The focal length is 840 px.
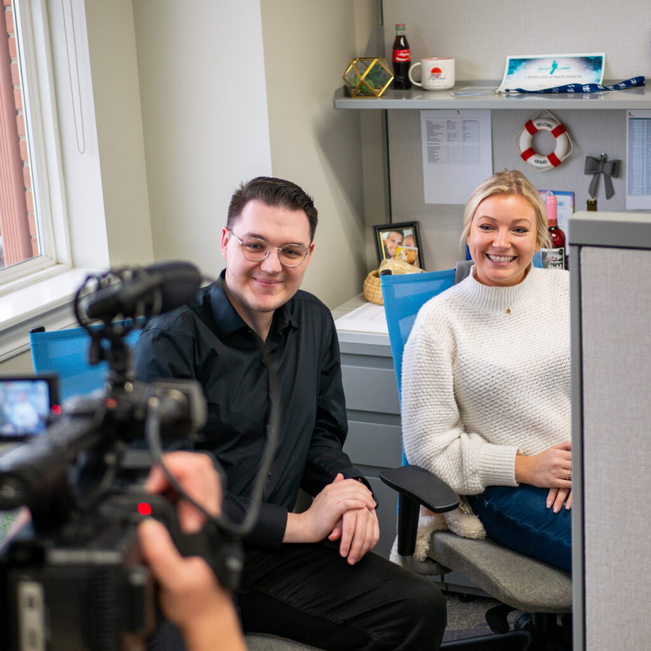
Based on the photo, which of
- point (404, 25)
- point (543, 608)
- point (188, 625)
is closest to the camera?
point (188, 625)

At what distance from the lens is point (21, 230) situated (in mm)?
2307

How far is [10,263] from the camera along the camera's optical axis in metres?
2.26

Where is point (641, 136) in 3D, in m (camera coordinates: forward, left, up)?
(2.41, -0.91, 0.54)

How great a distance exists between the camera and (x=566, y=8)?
8.01 feet

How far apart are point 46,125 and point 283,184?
2.98 ft

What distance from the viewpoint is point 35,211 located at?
2.32 meters

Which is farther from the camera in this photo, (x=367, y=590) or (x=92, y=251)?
(x=92, y=251)

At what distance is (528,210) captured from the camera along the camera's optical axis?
188 cm

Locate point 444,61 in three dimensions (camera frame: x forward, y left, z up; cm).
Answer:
(248, -35, 78)

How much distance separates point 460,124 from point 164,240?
98cm

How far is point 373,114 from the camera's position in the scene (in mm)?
2758

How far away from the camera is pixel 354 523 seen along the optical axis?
1594 mm

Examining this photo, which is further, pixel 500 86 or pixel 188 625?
pixel 500 86

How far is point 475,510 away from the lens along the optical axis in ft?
5.82

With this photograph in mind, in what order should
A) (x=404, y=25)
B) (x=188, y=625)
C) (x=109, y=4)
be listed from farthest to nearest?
(x=404, y=25), (x=109, y=4), (x=188, y=625)

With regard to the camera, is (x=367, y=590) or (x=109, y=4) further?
(x=109, y=4)

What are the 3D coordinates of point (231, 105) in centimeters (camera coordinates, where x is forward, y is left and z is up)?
(226, 25, 59)

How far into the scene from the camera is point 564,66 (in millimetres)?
2426

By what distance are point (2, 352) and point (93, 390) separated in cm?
37

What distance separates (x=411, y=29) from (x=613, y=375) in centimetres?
192

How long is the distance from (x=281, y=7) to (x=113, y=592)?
1.95m

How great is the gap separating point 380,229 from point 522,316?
910 millimetres
